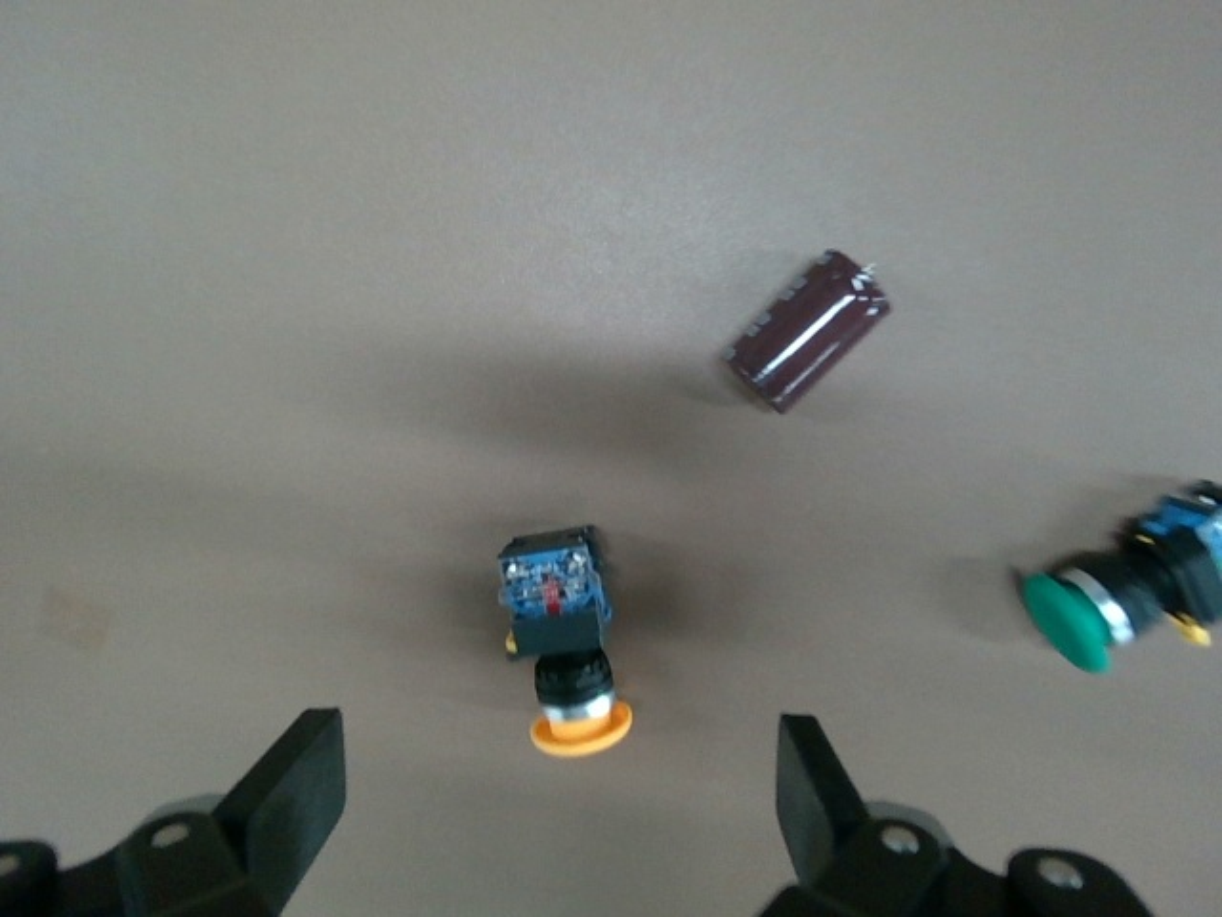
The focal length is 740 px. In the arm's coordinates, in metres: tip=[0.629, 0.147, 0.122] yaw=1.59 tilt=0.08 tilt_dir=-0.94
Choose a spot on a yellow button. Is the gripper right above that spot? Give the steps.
Yellow button: at (566, 648)
Spot straight below the gripper: (601, 583)
Error right in the picture ≈ -0.012 m
Error up in the picture ≈ -0.022 m
Picture right, in the arm's axes = (cos(yaw), sin(yaw)) = (cos(1.59), sin(1.59)) = (-0.019, 1.000)
Picture up, in the arm's axes = (-sin(yaw), cos(yaw)) = (-1.000, -0.019)
Move = error right * picture right + error up * picture up = -0.012 * (-0.019, 1.000) + (-0.022) * (-1.000, -0.019) = (0.022, -0.012) m
Goal = tip + move = (0.629, 0.147) + (0.022, -0.012) = (0.651, 0.135) m
Length of the move = sqrt(0.022^2 + (-0.012)^2) = 0.025 m
Lined up (within 0.02 m)? 0.025 >= 0.02, so no
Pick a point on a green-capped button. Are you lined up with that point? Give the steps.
Green-capped button: at (1077, 612)
Spot straight below the gripper: (601, 583)
Error right in the picture ≈ 0.166 m
Error up in the picture ≈ -0.009 m
Picture right, in the arm's axes = (cos(yaw), sin(yaw)) = (cos(1.59), sin(1.59)) = (-0.019, 1.000)
Picture up, in the arm's axes = (-sin(yaw), cos(yaw)) = (-1.000, -0.019)
Move = error right * picture right + error up * picture up = 0.166 * (-0.019, 1.000) + (-0.009) * (-1.000, -0.019) = (0.006, 0.166) m
Goal = tip + move = (0.629, 0.147) + (0.006, 0.166) = (0.635, 0.313) m
Length of the move = sqrt(0.006^2 + 0.166^2) = 0.166 m
Lined up (within 0.02 m)? 0.166 >= 0.02, so no
